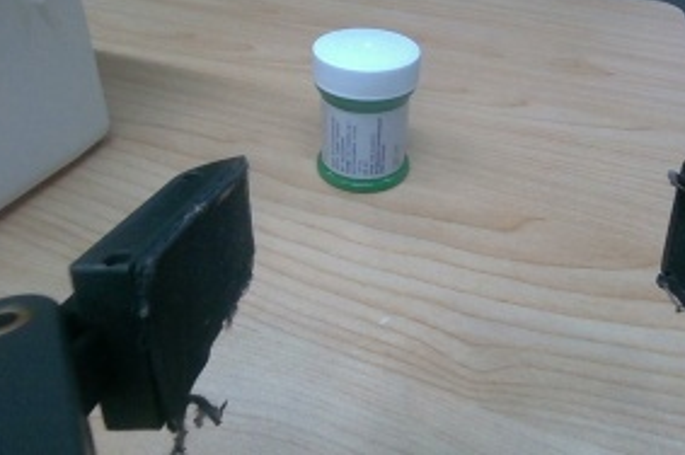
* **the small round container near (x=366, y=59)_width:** 3.3 cm
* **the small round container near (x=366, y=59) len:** 6.5 cm
